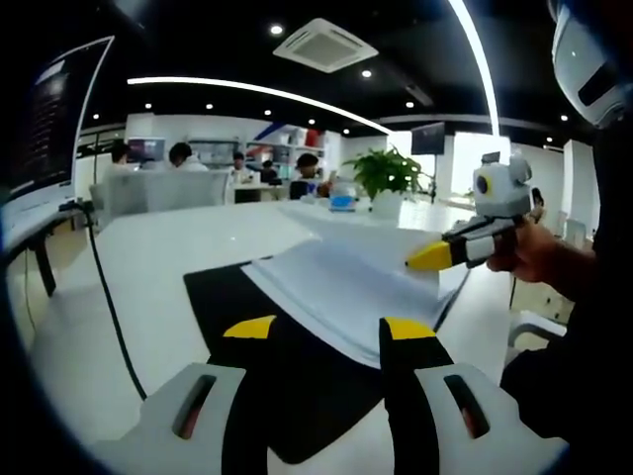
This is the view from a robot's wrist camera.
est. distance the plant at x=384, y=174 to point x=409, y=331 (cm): 82.5
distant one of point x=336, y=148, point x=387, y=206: point x=336, y=148
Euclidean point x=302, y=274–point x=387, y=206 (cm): 66.8
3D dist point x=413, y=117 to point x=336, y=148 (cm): 263.2
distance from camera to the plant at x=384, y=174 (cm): 83.3
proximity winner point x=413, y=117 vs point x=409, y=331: point x=409, y=331
